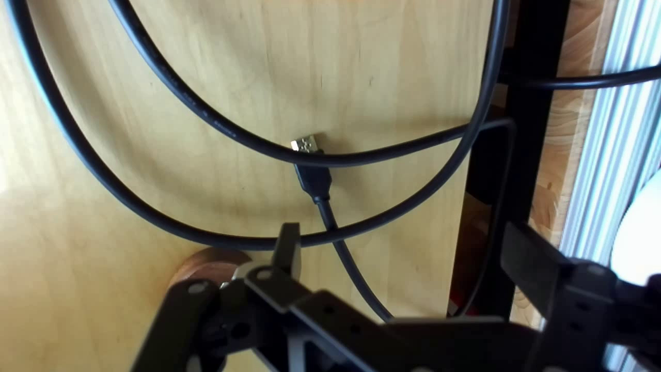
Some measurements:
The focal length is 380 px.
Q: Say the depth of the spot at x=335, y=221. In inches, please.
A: 10.1 inches.
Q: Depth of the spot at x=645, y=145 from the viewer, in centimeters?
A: 27.5 centimeters.
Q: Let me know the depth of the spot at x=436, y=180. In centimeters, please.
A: 24.0 centimeters.
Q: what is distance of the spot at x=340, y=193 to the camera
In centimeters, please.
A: 24.9 centimeters.
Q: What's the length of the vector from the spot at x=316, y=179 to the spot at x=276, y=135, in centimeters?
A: 3.4 centimeters.
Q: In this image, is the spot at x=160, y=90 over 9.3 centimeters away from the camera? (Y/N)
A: Y.
